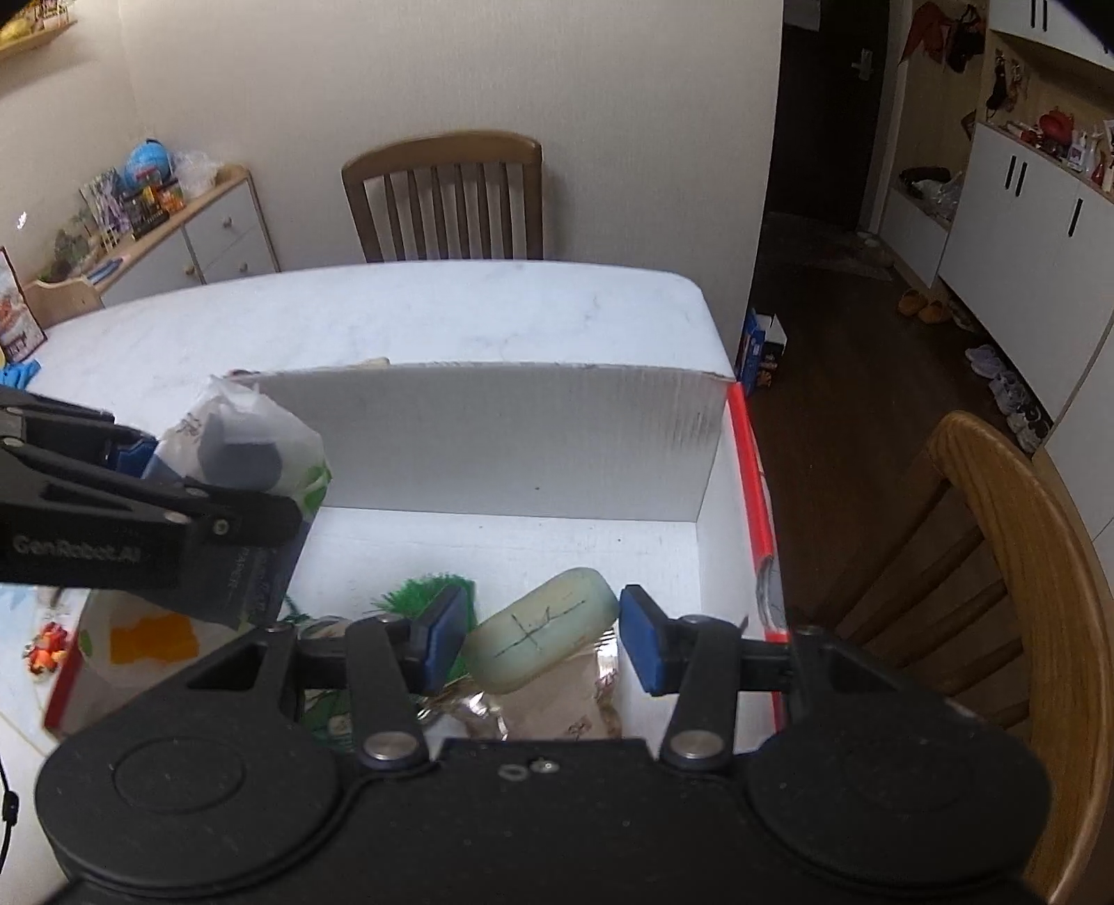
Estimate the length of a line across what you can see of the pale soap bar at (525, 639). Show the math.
True size: about 4.5 cm
Edge pixels: (471, 674), (608, 586)
Apparent size = sqrt((608 - 471)^2 + (674 - 586)^2) = 163 px
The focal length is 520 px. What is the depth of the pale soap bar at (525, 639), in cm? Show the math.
Distance from the camera = focal length * true size / apparent size = 520 * 4.5 / 163 = 14.4 cm
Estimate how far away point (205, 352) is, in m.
0.470
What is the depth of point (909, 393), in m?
1.488
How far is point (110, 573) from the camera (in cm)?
8.5
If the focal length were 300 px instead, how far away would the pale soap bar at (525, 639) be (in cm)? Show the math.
Distance from the camera = focal length * true size / apparent size = 300 * 4.5 / 163 = 8.3 cm
